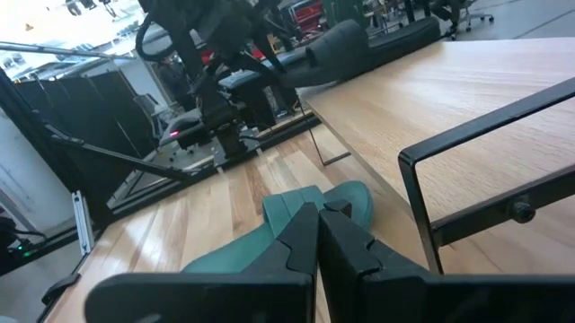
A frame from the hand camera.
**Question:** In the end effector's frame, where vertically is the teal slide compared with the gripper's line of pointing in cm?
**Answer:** 18.3 cm down

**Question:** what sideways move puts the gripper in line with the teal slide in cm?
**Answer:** 8.6 cm left

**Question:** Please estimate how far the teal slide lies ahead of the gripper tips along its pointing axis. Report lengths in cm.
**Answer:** 20.0 cm

